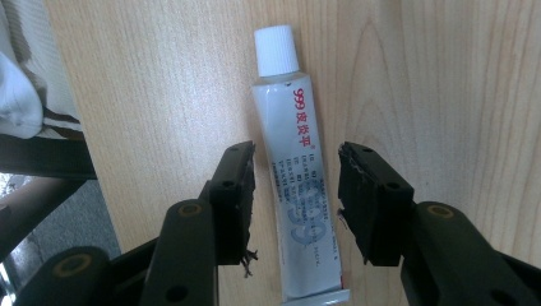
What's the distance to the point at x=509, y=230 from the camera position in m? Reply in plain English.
Close to 0.130 m.
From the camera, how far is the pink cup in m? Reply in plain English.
I don't see any pink cup in this image.
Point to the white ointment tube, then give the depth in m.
x=300, y=185, 0.110 m
